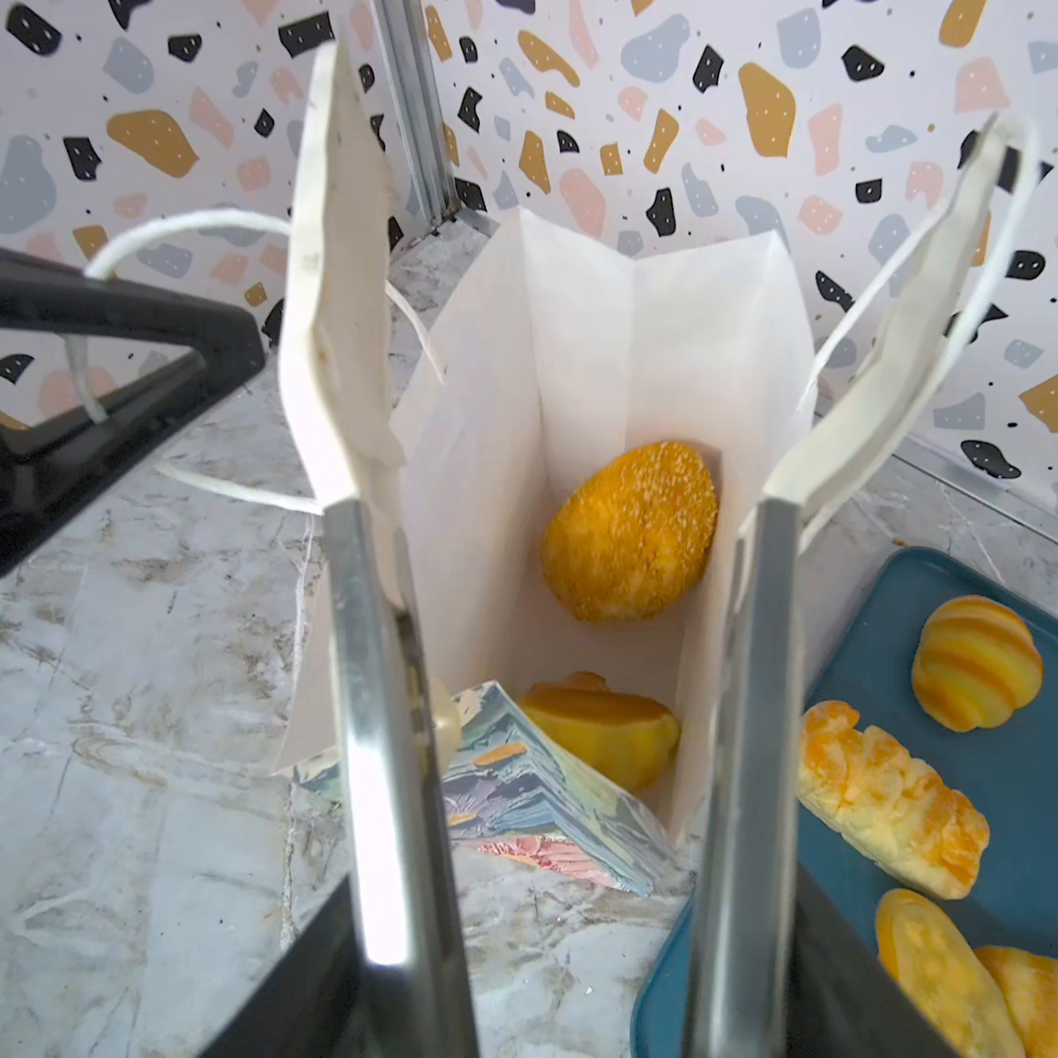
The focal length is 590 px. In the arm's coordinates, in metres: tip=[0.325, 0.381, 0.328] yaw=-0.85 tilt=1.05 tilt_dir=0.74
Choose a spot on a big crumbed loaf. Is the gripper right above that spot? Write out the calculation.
Big crumbed loaf: at (628, 532)
Going straight down, the gripper lands at: (589, 921)
Offset right in the picture ≈ 0.025 m
Offset up in the picture ≈ 0.154 m
Picture right, in the arm's axes = (cos(yaw), sin(yaw)) = (cos(-0.85), sin(-0.85)) = (0.660, -0.751)
Picture up, in the arm's axes = (-sin(yaw), cos(yaw)) = (0.751, 0.660)
Move = offset right · picture right + offset up · picture up = 0.025 · (0.660, -0.751) + 0.154 · (0.751, 0.660) = (0.132, 0.083) m
Target = tip + move = (0.325, 0.381) + (0.132, 0.083) = (0.457, 0.464) m
Distance to move = √(0.132² + 0.083²) = 0.156 m
Lined up (within 0.02 m)? 0.156 ≥ 0.02, so no
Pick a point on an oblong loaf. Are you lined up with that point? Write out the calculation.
Oblong loaf: at (888, 796)
Going straight down, the gripper lands at: (589, 921)
Offset right in the picture ≈ 0.169 m
Offset up in the picture ≈ 0.051 m
Picture right, in the arm's axes = (cos(yaw), sin(yaw)) = (cos(-0.85), sin(-0.85)) = (0.660, -0.751)
Picture up, in the arm's axes = (-sin(yaw), cos(yaw)) = (0.751, 0.660)
Move = offset right · picture right + offset up · picture up = 0.169 · (0.660, -0.751) + 0.051 · (0.751, 0.660) = (0.150, -0.093) m
Target = tip + move = (0.325, 0.381) + (0.150, -0.093) = (0.475, 0.288) m
Distance to move = √(0.150² + (-0.093)²) = 0.176 m
Lined up (within 0.02 m)? 0.176 ≥ 0.02, so no
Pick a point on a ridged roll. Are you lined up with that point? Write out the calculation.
Ridged roll: at (976, 664)
Going straight down, the gripper lands at: (589, 921)
Offset right in the picture ≈ 0.246 m
Offset up in the picture ≈ 0.123 m
Picture right, in the arm's axes = (cos(yaw), sin(yaw)) = (cos(-0.85), sin(-0.85)) = (0.660, -0.751)
Picture up, in the arm's axes = (-sin(yaw), cos(yaw)) = (0.751, 0.660)
Move = offset right · picture right + offset up · picture up = 0.246 · (0.660, -0.751) + 0.123 · (0.751, 0.660) = (0.255, -0.104) m
Target = tip + move = (0.325, 0.381) + (0.255, -0.104) = (0.580, 0.277) m
Distance to move = √(0.255² + (-0.104)²) = 0.275 m
Lined up (within 0.02 m)? 0.275 ≥ 0.02, so no
